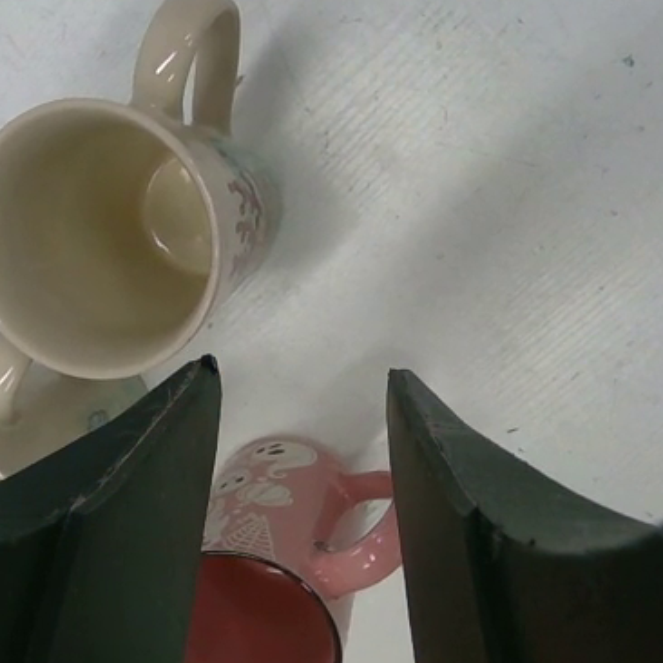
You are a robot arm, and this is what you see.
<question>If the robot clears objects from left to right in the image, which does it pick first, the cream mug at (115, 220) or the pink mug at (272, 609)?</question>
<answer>the cream mug</answer>
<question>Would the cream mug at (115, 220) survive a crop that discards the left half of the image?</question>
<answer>no</answer>
